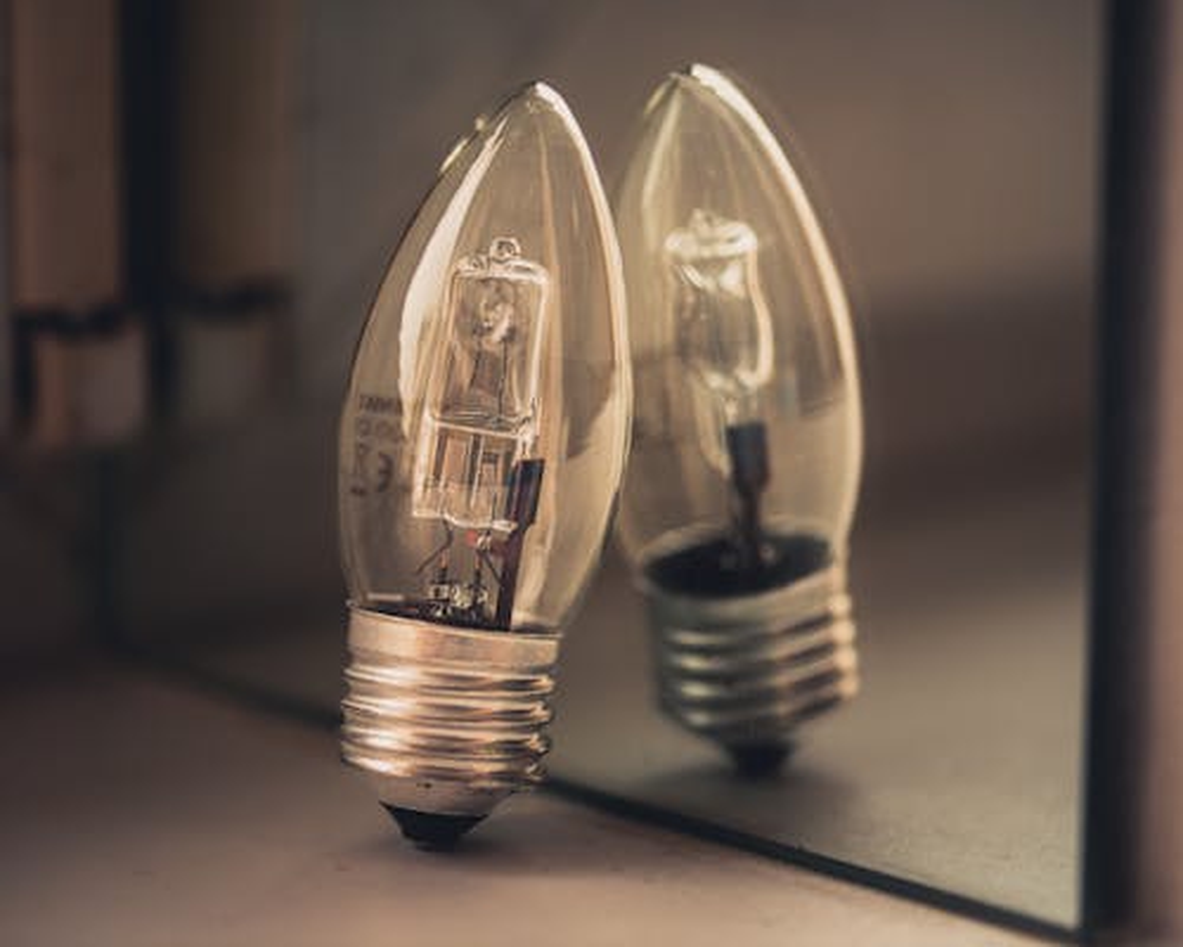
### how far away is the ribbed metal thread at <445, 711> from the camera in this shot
~41.4 centimeters.

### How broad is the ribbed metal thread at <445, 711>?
~2.6 centimeters.

